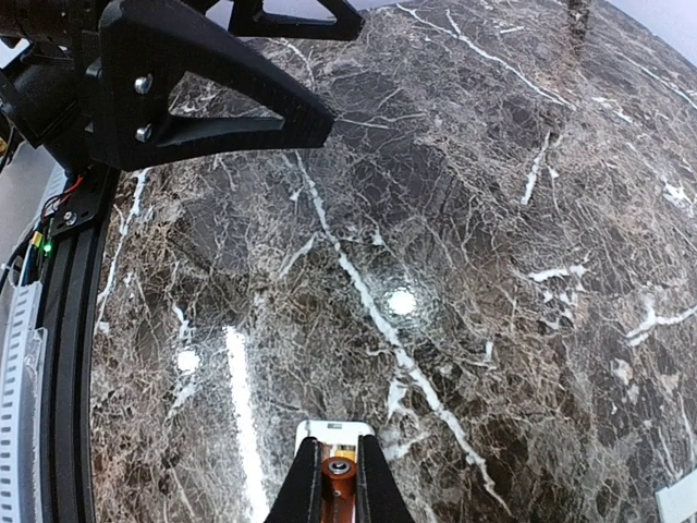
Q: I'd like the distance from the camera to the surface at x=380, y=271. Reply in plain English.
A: Roughly 22.0cm.
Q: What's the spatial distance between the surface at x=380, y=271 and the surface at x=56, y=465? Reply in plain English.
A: Straight line: 26.7cm.
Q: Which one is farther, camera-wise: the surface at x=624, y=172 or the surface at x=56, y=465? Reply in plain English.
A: the surface at x=624, y=172
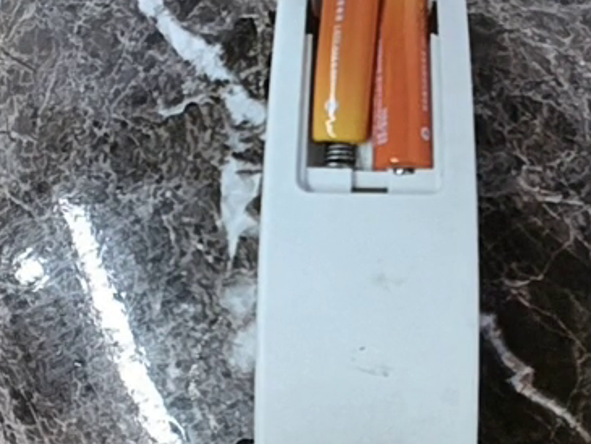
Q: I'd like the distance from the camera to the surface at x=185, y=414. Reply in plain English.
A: Roughly 10.9cm.
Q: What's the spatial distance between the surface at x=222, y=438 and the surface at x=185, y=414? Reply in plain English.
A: Straight line: 0.9cm.
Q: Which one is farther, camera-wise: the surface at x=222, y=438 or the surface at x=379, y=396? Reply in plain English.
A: the surface at x=222, y=438
